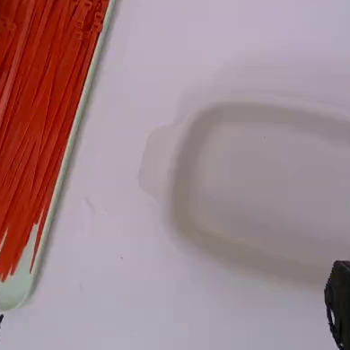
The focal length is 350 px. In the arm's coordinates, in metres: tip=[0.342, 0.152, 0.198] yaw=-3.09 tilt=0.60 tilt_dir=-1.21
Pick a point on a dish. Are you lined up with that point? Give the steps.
Dish: pixel (293, 187)
Where the gripper would land if it went straight down: (216, 221)
Offset right in the picture ~ 0.069 m
Offset up in the picture ~ 0.030 m
Picture right, in the arm's axes = (cos(yaw), sin(yaw)) = (cos(-3.09), sin(-3.09)) = (-0.999, -0.052)
Picture up, in the arm's axes = (-sin(yaw), cos(yaw)) = (0.052, -0.999)
Move = offset right * picture right + offset up * picture up = 0.069 * (-0.999, -0.052) + 0.030 * (0.052, -0.999) = (-0.067, -0.034) m
New position = tip + move = (0.342, 0.152) + (-0.067, -0.034) = (0.275, 0.118) m
Distance to move = sqrt((-0.067)**2 + (-0.034)**2) = 0.075 m
Lined up (within 0.02 m)? 0.075 >= 0.02, so no
